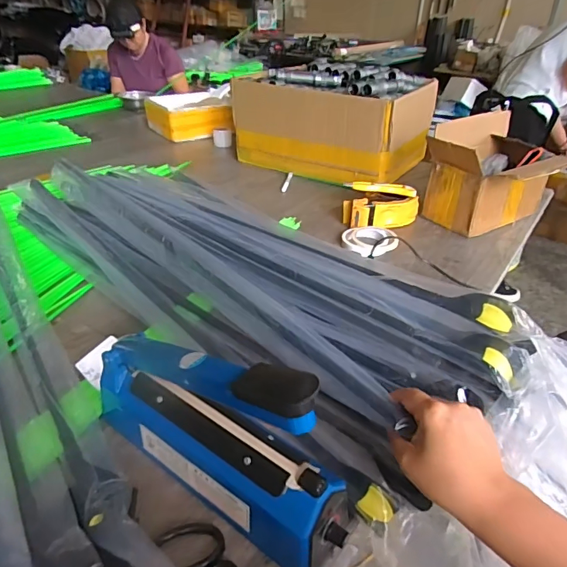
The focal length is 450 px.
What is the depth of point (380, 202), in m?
0.948
